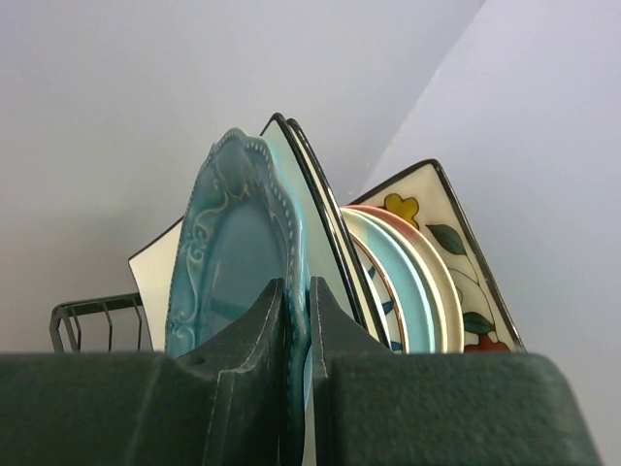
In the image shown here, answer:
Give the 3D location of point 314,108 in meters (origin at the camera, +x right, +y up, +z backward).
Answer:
(0.002, 0.117, -0.352)

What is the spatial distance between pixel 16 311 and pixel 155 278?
0.442 ft

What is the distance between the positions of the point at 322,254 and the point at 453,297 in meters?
0.149

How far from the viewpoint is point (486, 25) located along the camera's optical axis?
1.230ft

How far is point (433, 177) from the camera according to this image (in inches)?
12.75

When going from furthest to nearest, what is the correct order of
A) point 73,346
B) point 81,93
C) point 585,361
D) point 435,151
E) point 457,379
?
point 435,151 > point 585,361 > point 73,346 > point 81,93 > point 457,379

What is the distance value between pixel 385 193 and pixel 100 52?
24.6cm

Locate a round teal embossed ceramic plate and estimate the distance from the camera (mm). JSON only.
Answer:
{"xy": [233, 257], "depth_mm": 201}

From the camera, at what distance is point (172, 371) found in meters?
0.034

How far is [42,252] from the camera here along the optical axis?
0.302 meters

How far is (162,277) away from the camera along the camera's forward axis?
0.303m

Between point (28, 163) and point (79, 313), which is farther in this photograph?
point (79, 313)

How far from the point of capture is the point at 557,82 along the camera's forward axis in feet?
1.107

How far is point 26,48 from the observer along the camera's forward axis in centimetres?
21.1

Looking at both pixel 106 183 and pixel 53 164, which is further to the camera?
pixel 106 183

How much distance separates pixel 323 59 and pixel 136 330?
0.905 feet

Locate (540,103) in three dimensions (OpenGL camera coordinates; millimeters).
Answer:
(210, 121, -346)

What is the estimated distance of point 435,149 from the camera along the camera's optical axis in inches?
16.39
